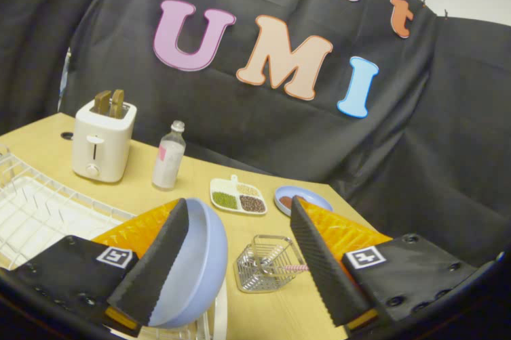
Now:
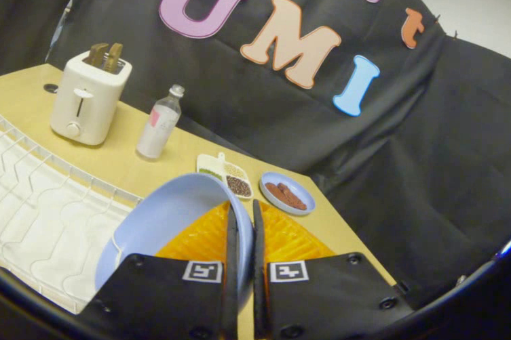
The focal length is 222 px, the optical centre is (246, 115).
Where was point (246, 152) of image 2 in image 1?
[261, 170]
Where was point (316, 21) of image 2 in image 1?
[304, 32]
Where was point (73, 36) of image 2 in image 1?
[79, 84]
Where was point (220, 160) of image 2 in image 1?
[233, 182]
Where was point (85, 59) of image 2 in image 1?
[92, 108]
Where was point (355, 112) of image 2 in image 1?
[362, 113]
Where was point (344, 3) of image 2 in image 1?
[327, 8]
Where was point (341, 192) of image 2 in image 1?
[365, 193]
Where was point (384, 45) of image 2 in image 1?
[377, 41]
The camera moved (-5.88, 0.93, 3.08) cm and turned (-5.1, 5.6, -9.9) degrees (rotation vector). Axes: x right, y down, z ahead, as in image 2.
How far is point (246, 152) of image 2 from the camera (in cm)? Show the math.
In image 1: (261, 170)
Lens distortion: too large to triangulate
Depth ≈ 92.4 cm
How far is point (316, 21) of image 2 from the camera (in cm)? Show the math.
In image 1: (304, 32)
Lens distortion: too large to triangulate
Depth ≈ 80.4 cm
